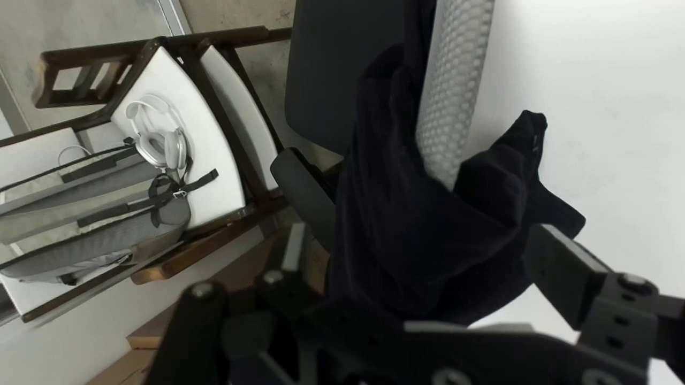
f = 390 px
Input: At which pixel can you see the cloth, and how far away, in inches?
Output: (406, 230), 6.8 inches
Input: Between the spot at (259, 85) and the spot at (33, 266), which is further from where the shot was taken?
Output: I'd go with the spot at (259, 85).
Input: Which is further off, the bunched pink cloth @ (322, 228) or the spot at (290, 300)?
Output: This image doesn't seem to have a bunched pink cloth in it.
